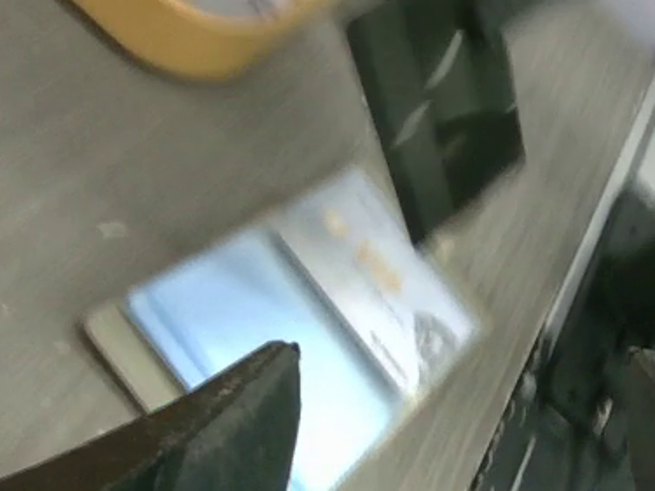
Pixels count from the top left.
[request] Which is nearer to the camera, would you say: the surface at <116, 472> or the surface at <152, 137>?
Options: the surface at <152, 137> | the surface at <116, 472>
[reply] the surface at <116, 472>
[request] What is the depth value of the surface at <530, 406>?
Options: 9.1 inches | 14.0 inches
[reply] 14.0 inches
[request] Give the depth of the surface at <72, 105> relative to the camera.
Options: 8.4 inches | 12.2 inches
[reply] 12.2 inches
[request] Give me the depth of the surface at <449, 255>.
Options: 29.8 inches | 10.4 inches | 21.0 inches | 14.8 inches
[reply] 14.8 inches
[request] Is the gap between the camera and the surface at <406, 271> smaller than 18 inches?
Options: No | Yes
[reply] Yes
[request] Report the point-to-point distance between the surface at <530, 406> and the surface at <152, 137>.
Options: 3.9 inches | 8.2 inches | 17.2 inches | 1.9 inches
[reply] 8.2 inches
[request] how about the surface at <334, 124>, is it farther than 24 inches from the camera
Options: No | Yes
[reply] No
